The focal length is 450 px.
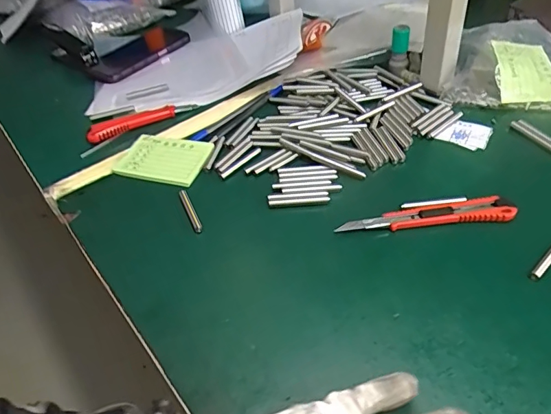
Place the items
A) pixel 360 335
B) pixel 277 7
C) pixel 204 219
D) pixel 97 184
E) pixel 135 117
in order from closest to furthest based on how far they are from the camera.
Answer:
pixel 360 335, pixel 204 219, pixel 97 184, pixel 135 117, pixel 277 7

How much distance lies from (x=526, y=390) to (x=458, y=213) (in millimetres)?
156

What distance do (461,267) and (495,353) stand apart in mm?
73

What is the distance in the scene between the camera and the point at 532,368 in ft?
0.99

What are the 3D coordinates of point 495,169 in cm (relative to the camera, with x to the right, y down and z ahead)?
(22.0, -3.7, 45.2)

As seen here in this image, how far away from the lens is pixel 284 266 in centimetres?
38.7

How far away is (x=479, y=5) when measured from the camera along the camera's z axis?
2.727 ft

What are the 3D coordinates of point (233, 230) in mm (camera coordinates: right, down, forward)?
(-38, 22, 417)

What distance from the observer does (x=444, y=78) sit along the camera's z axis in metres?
0.55

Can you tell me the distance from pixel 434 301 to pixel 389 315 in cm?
3.6

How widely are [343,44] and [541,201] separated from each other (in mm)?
395

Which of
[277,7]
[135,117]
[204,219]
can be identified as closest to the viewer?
[204,219]

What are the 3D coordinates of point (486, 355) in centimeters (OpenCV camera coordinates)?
(14.6, 10.2, 31.2)

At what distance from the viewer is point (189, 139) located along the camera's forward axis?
0.54m

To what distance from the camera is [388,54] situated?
1.989 feet

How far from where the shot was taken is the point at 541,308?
0.33m

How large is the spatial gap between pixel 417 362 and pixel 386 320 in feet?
0.12

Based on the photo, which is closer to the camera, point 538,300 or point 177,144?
point 538,300

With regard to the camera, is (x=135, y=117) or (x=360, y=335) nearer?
(x=360, y=335)

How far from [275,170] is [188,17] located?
0.52 m

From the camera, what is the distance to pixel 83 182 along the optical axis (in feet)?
1.64

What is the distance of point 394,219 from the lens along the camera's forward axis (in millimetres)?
406

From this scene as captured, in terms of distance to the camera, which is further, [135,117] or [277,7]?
[277,7]
